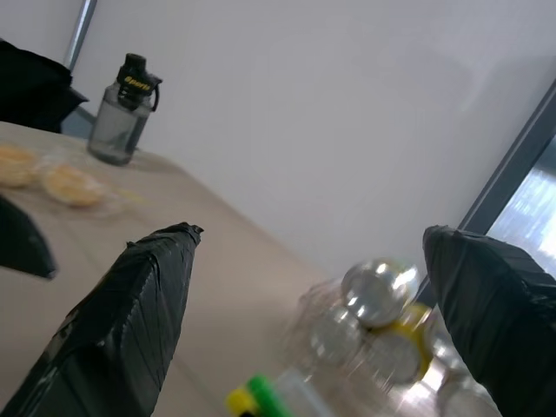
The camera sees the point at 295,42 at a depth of 81 cm.
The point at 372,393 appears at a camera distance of 33 cm.
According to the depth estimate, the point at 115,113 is 60 cm from the camera.
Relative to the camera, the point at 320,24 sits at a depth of 78 cm.
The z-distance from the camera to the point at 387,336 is 32 cm.
